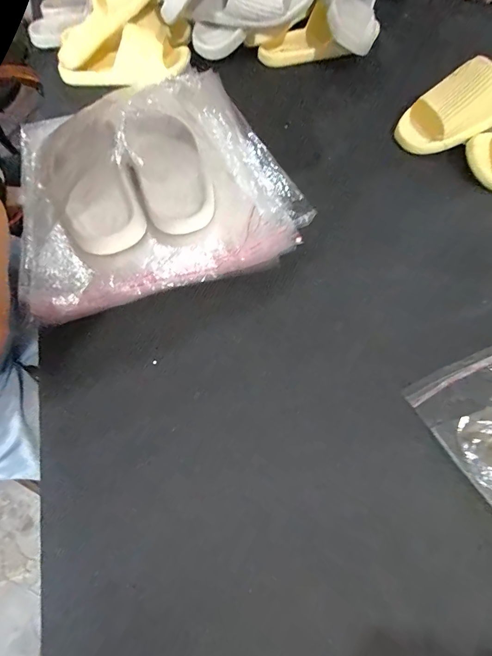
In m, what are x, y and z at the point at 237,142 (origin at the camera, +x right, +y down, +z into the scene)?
(-0.013, -0.272, 0.493)

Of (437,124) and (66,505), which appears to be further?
(437,124)

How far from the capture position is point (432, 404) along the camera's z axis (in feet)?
1.083

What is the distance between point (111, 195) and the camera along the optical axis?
0.442 meters

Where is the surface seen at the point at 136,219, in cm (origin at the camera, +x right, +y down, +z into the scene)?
(-13.8, -13.7, 42.4)

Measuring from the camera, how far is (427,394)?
0.334 m

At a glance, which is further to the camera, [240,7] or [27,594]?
[27,594]

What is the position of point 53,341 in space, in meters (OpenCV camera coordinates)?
(-0.214, 0.015, 0.374)

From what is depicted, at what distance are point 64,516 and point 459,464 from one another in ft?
1.182

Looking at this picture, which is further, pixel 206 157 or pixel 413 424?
pixel 206 157

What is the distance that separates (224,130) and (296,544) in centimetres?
54.3

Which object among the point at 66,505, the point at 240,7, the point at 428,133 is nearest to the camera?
the point at 66,505

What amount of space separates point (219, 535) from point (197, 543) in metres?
0.023

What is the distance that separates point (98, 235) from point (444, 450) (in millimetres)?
444

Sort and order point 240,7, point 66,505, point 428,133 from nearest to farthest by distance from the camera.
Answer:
point 66,505 → point 428,133 → point 240,7

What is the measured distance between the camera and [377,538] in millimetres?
307

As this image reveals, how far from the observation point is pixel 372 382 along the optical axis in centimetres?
34.8

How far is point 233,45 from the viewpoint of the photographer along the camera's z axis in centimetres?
60.8

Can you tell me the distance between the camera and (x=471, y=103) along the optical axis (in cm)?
51.2

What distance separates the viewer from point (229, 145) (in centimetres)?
48.8

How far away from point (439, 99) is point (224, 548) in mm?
692

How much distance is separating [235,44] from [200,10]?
0.081 meters

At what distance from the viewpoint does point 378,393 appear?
1.121 feet
